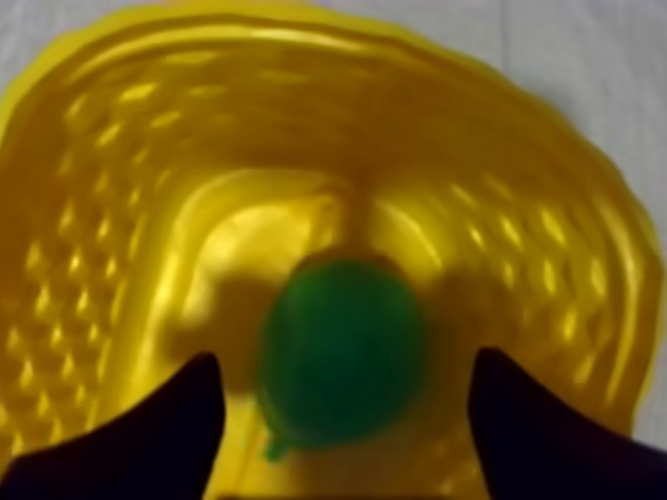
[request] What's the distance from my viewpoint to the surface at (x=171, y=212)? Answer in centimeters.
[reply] 19.6 centimeters
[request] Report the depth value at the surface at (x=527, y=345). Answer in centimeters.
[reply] 16.1 centimeters
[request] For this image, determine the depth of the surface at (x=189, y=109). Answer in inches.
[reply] 6.2 inches
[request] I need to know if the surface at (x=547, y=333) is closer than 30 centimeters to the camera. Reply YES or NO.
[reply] YES
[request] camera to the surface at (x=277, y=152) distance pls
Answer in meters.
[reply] 0.185 meters
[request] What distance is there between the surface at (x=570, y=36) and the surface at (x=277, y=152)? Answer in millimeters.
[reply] 153 millimeters
